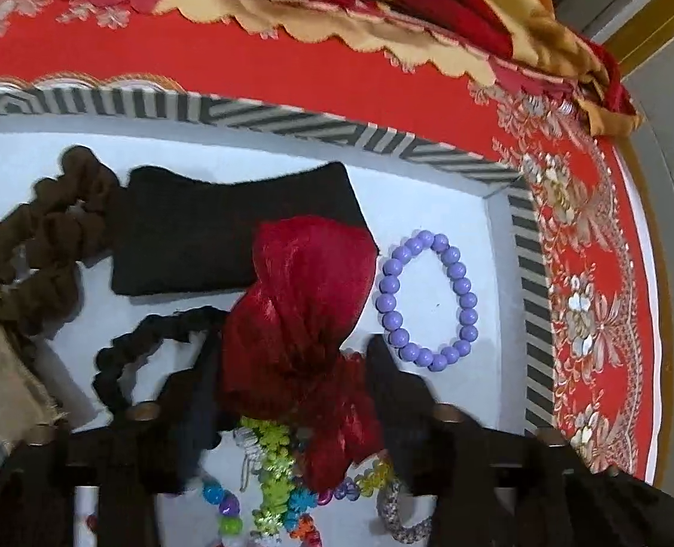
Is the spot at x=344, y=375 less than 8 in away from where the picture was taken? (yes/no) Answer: yes
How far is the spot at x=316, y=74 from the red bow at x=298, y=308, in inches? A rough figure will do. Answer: roughly 6 in
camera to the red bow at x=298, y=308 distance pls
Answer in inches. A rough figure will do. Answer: The depth is 5 in.
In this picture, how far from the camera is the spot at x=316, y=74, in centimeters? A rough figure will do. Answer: 21 cm.
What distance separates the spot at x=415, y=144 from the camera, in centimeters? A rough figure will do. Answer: Close to 17 cm.
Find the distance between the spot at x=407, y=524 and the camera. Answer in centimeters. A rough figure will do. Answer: Roughly 16 cm.
